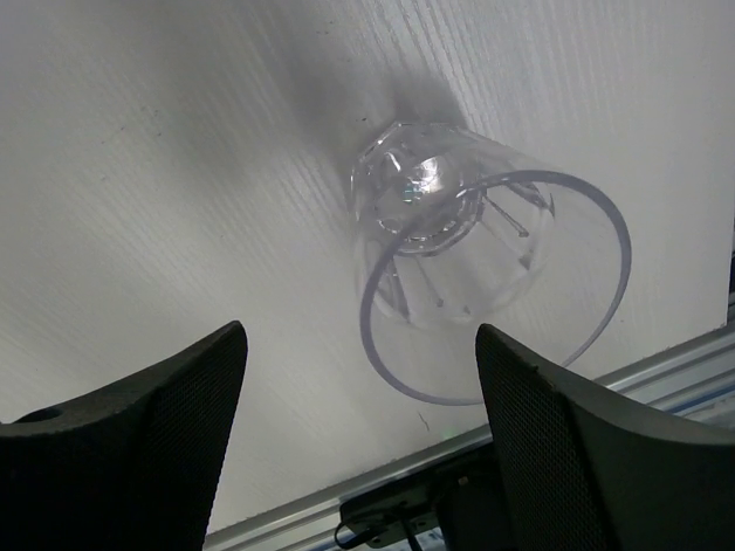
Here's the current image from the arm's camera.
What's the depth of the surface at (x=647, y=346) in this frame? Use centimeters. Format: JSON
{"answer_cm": 29.9}
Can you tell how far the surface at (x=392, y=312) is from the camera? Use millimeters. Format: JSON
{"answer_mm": 248}
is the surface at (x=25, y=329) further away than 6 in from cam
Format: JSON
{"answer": true}
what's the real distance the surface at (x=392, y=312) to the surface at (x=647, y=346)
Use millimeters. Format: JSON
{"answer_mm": 180}
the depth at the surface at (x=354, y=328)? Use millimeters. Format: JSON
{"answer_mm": 251}
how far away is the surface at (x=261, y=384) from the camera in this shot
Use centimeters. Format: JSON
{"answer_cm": 26.4}
